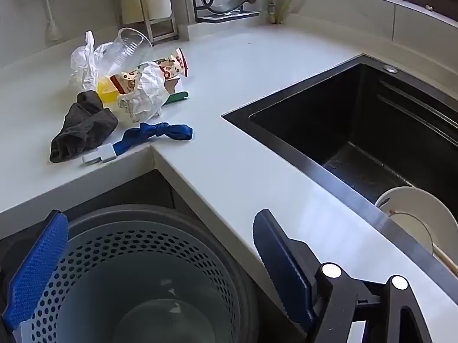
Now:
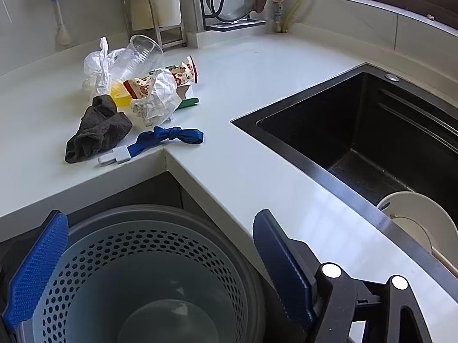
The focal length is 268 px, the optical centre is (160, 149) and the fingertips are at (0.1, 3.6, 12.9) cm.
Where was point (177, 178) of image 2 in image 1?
[166, 176]
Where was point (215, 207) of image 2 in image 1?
[204, 207]
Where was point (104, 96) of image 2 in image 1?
[90, 92]
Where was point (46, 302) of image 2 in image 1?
[38, 305]
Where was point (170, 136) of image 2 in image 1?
[158, 132]
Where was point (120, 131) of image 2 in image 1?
[105, 128]
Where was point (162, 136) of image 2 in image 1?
[148, 132]
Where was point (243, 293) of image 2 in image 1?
[235, 293]
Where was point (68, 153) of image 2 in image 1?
[53, 153]
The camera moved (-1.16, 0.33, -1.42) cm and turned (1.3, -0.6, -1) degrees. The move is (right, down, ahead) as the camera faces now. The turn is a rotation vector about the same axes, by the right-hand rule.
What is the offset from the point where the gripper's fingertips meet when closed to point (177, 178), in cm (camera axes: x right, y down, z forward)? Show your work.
Match in image 1: (166, 176)
Lens distortion: small
Corrected for the turn = (166, 176) rotated by (-1.3, 0.6, 1) degrees = (168, 182)
Disparity in x = 168 − 177 = -9 px, too small to triangulate
Depth ≈ 31.4 cm
Right of the camera = (x − centre x) × depth / focal length = (177 − 160) × 31.4 / 268 = 2.0 cm
Down from the camera = (y − centre y) × depth / focal length = (178 − 149) × 31.4 / 268 = 3.4 cm
From the fingertips = (right, down, depth) − fingertips = (2.0, 3.4, 31.4) − (0.1, 3.6, 12.9) = (1.9, -0.2, 18.5) cm
Between the fingers? no
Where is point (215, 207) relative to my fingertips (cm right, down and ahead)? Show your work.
Match in image 1: (204, 207)
Lens distortion: small
Corrected for the turn = (204, 207) rotated by (-1.3, 0.6, 1) degrees = (206, 214)
Disparity in x = 206 − 215 = -9 px, too small to triangulate
Depth ≈ 24.6 cm
Right of the camera ≈ 5.2 cm
Down from the camera ≈ 5.5 cm
From the fingertips = (right, down, depth) − fingertips = (5.2, 5.5, 24.6) − (0.1, 3.6, 12.9) = (5.1, 1.9, 11.7) cm
Between the fingers? no
